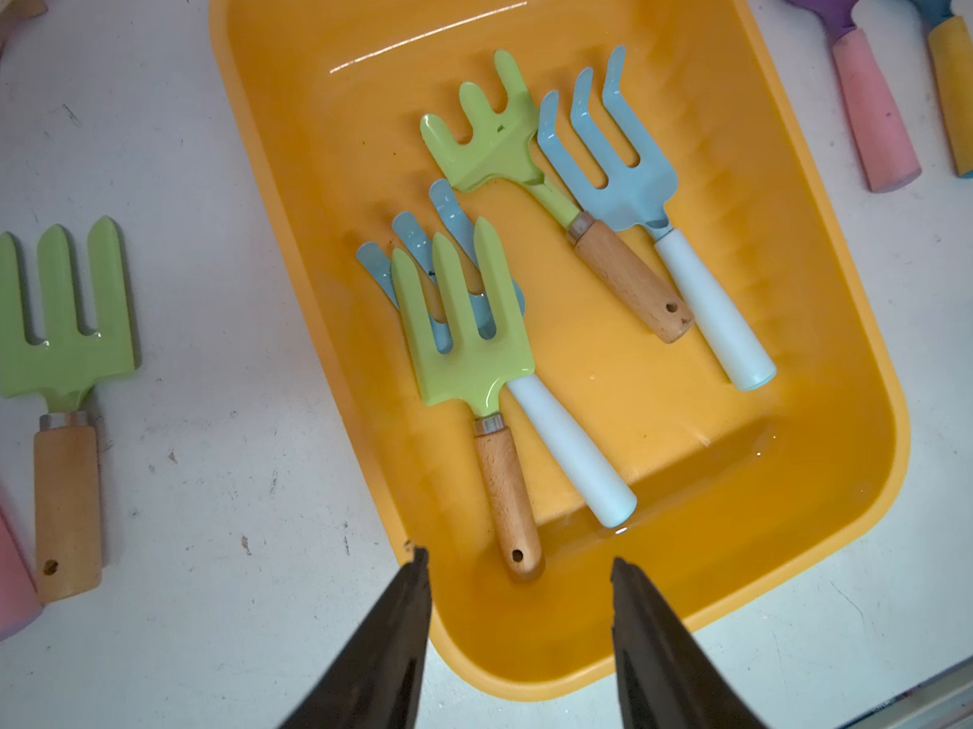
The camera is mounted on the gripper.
Determine the axial distance between the fingertips and the green fork located at (x=55, y=367). [centimetres]
14 cm ahead.
How should I move, left or right, to get my gripper in line with the green fork located at (x=55, y=367)?
The green fork located at (x=55, y=367)? left.
